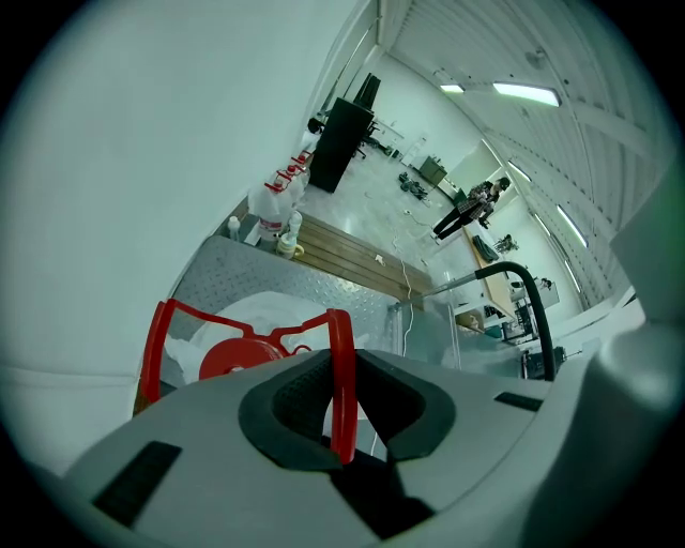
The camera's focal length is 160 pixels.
depth of point 406,138: 13 feet
distance camera to point 371,252: 5 feet
point 245,163 depth estimate: 2 feet
